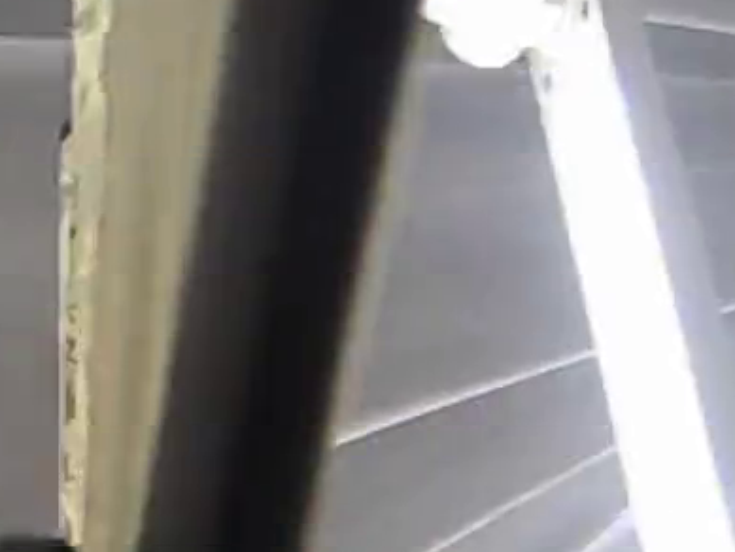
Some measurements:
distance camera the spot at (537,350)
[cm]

143.3 cm or so.

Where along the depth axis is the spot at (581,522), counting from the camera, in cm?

152.7 cm or so.

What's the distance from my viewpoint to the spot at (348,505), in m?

Depth: 1.453 m.

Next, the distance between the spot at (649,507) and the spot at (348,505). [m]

Straight line: 1.128 m.

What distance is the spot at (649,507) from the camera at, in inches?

Estimated at 13.3 in.

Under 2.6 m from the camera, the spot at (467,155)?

Yes.

